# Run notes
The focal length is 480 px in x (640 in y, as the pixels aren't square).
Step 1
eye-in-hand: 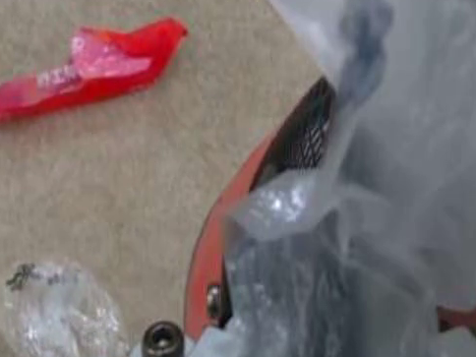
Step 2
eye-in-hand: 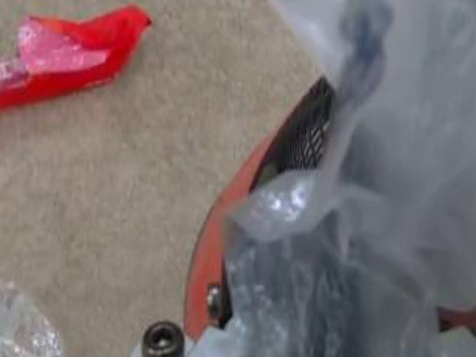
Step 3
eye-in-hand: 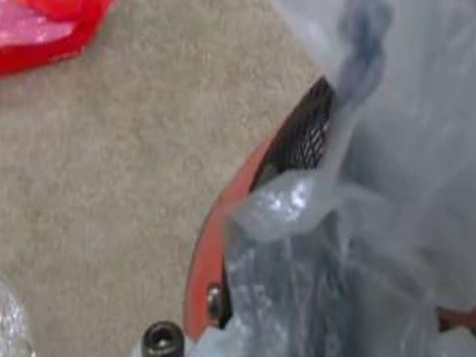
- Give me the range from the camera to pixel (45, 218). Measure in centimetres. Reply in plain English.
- The camera is 43.8 cm from pixel (45, 218).
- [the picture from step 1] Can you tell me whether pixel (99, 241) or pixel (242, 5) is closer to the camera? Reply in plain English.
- It looks like pixel (99, 241) is nearer.
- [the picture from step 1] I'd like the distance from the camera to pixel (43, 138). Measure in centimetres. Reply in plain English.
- Close to 51.2 cm.
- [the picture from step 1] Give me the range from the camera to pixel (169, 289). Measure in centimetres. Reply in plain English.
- It's about 48.3 cm away.
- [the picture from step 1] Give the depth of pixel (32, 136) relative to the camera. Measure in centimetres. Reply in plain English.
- It's roughly 51.0 cm from the lens.
